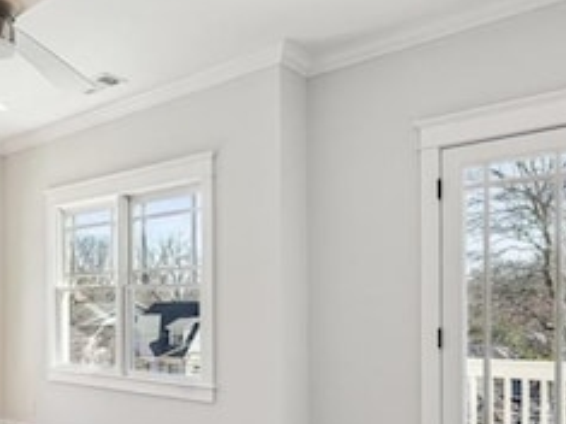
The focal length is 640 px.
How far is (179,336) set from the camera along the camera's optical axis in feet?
14.2

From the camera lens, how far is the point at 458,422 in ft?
11.0

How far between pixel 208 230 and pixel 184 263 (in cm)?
39

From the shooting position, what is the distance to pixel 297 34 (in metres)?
3.82

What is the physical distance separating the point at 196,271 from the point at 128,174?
2.96 feet

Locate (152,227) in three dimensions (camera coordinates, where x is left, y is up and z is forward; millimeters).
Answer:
(971, -129, 4563)

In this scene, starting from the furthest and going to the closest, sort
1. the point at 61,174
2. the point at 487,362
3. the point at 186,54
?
the point at 61,174 → the point at 186,54 → the point at 487,362

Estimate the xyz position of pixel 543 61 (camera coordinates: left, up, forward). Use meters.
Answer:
(-1.20, 0.68, 3.40)

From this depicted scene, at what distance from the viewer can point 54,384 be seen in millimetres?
4937

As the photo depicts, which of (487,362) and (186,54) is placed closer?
(487,362)

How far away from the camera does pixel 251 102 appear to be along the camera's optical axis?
4044 millimetres

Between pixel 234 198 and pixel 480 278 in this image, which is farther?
pixel 234 198

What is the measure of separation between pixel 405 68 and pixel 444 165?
62cm

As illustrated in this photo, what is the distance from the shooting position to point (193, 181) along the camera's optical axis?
14.0ft

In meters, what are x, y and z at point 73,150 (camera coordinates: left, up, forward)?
(1.71, 0.48, 5.04)

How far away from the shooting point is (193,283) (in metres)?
4.28

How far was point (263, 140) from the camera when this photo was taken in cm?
396

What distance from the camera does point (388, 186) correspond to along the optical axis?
3.76 meters

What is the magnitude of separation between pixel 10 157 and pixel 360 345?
3.66 meters

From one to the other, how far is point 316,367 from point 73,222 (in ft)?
8.03

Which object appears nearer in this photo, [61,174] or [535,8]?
[535,8]

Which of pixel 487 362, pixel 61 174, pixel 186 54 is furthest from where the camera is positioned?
pixel 61 174

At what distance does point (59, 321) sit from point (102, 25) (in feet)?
8.68
